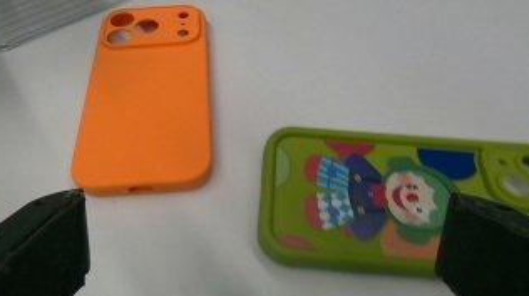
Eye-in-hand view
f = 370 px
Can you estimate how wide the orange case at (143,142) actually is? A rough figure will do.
3 inches

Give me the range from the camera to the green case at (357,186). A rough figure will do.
7 inches

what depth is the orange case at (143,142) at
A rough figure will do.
8 inches

